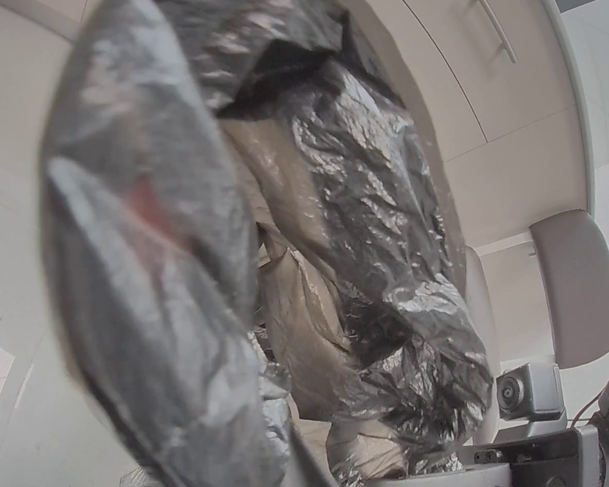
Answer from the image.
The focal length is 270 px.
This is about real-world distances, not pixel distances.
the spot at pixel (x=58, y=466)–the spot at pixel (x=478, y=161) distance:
1013 mm
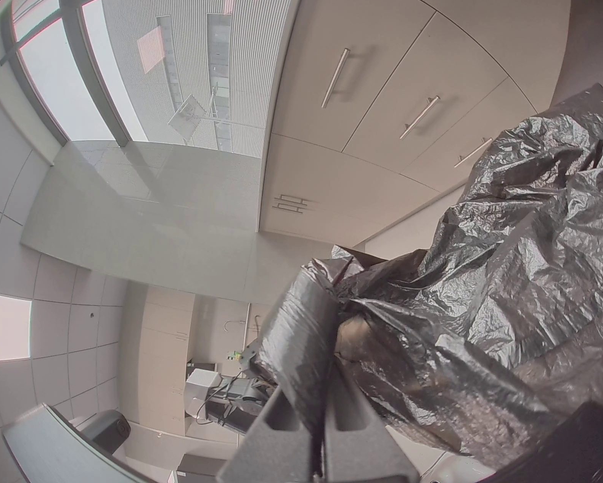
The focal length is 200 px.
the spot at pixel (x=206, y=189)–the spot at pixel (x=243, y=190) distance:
243 mm
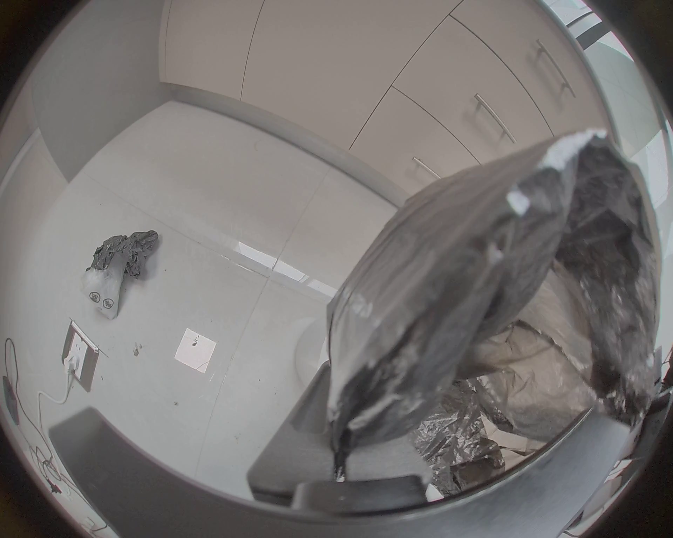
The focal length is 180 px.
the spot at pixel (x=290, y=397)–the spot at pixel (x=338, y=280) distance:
290 mm
